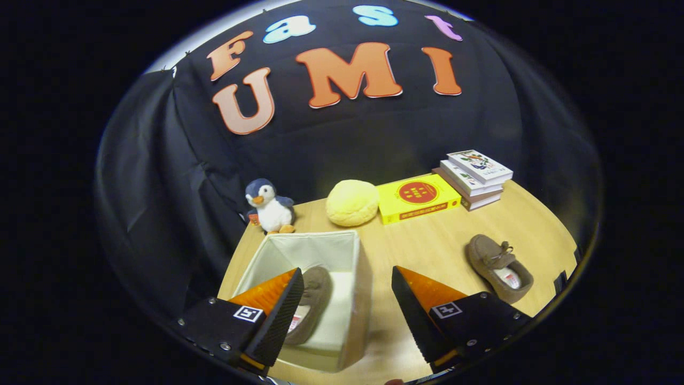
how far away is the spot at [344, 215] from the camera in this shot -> Depth: 48.9 cm.
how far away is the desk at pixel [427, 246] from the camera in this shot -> Depth: 39.8 cm.
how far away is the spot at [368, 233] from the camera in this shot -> Depth: 49.3 cm.
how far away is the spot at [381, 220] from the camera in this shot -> Depth: 53.3 cm.
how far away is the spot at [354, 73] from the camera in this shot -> Depth: 48.3 cm.
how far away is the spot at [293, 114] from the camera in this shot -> Depth: 58.8 cm.
